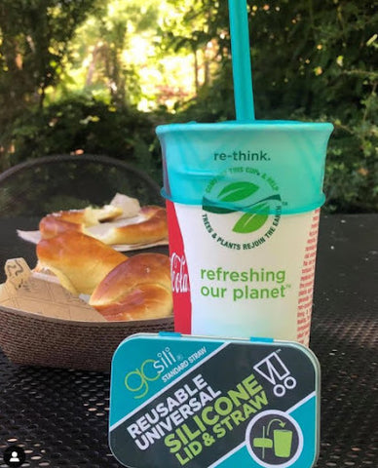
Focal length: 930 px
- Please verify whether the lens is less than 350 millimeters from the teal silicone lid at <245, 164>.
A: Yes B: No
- B: No
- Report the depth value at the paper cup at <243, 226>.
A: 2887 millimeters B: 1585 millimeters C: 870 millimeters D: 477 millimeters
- D: 477 millimeters
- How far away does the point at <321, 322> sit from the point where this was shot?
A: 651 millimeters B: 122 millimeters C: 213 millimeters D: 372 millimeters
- A: 651 millimeters
